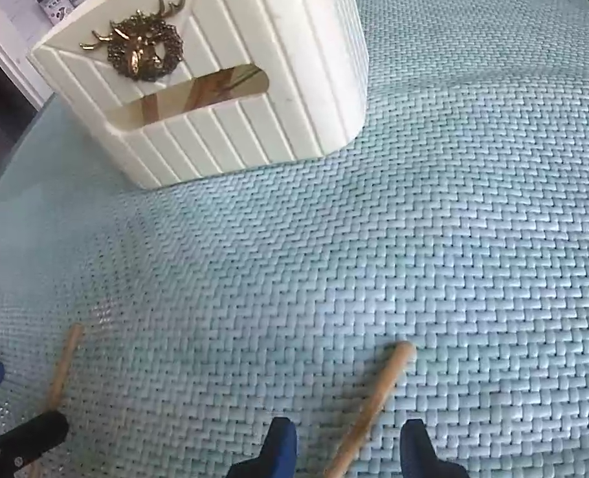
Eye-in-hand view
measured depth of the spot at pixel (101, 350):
7.5 inches
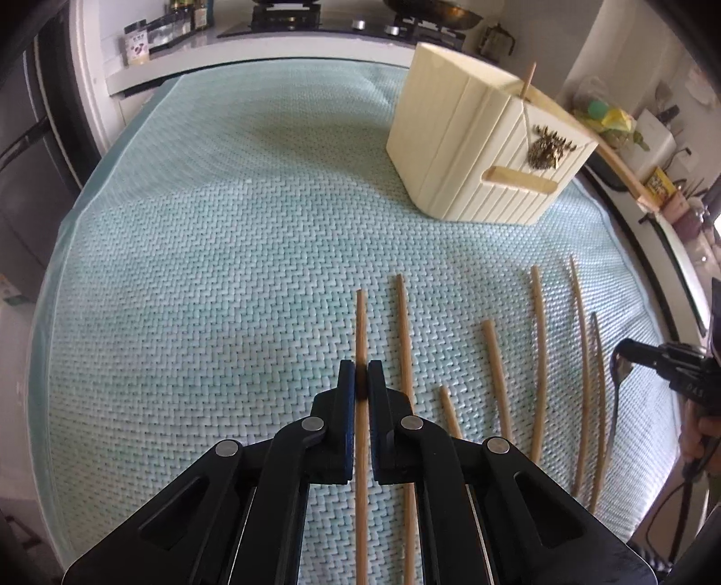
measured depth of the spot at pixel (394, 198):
9.1 inches
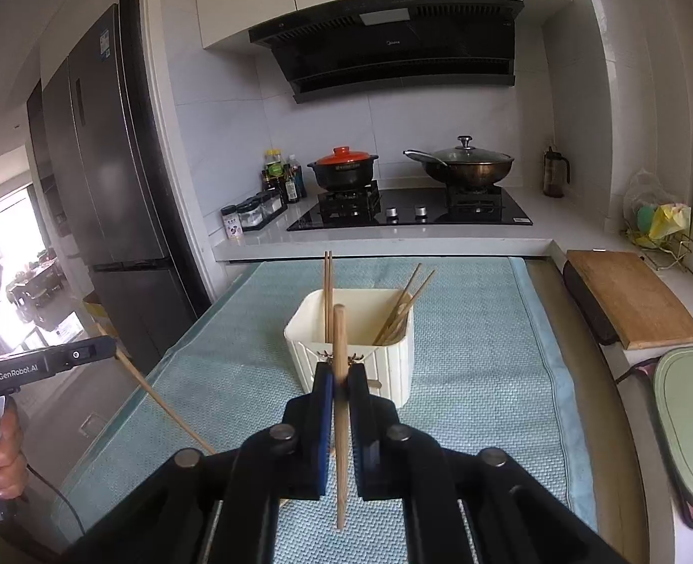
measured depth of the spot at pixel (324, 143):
50.0 inches
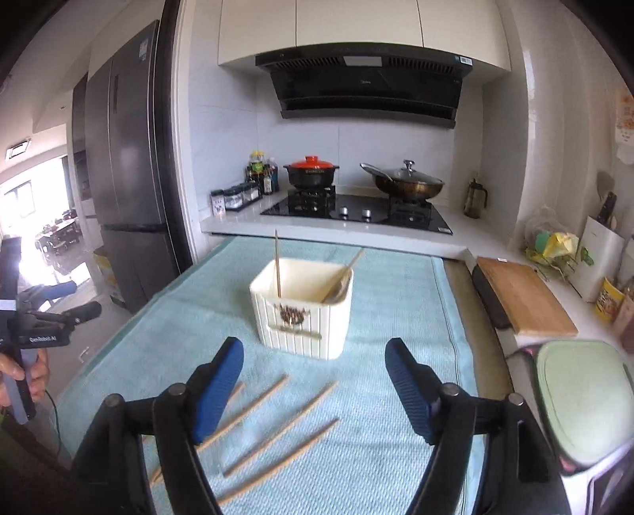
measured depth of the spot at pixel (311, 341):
15.8 inches
